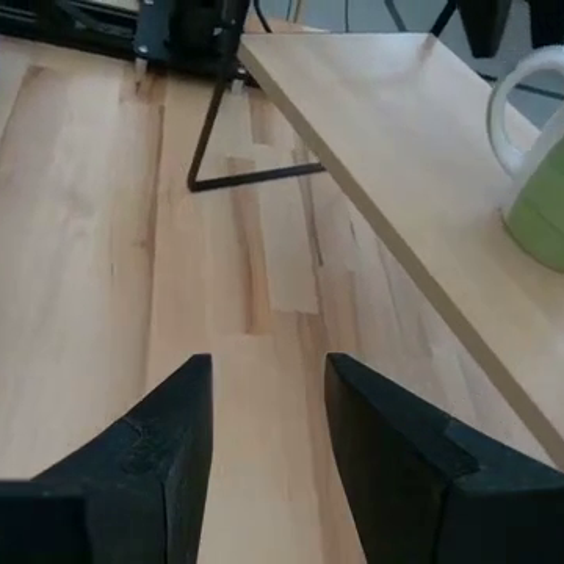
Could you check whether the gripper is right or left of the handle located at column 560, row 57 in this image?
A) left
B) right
A
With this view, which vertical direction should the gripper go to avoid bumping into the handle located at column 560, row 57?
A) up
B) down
B
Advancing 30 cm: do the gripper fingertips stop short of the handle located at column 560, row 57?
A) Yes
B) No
B
